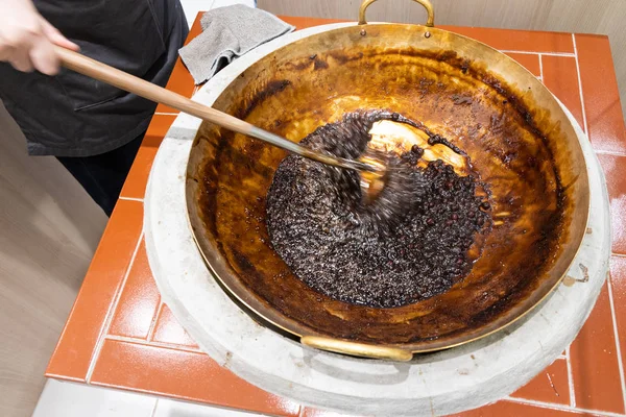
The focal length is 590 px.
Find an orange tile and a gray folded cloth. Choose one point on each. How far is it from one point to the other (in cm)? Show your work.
Orange tile: pixel (98, 292), depth ≈ 92.6 cm
Gray folded cloth: pixel (229, 38), depth ≈ 113.9 cm
Difference in the image plane ≈ 49.4 cm
Depth difference = 113.9 − 92.6 = 21.3 cm
Straight-line distance = √(difference in the image plane² + depth difference²) = √(49.4² + 21.3²) = 53.8 cm
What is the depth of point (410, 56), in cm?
100.2
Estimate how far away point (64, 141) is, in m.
1.156
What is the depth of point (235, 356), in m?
0.834
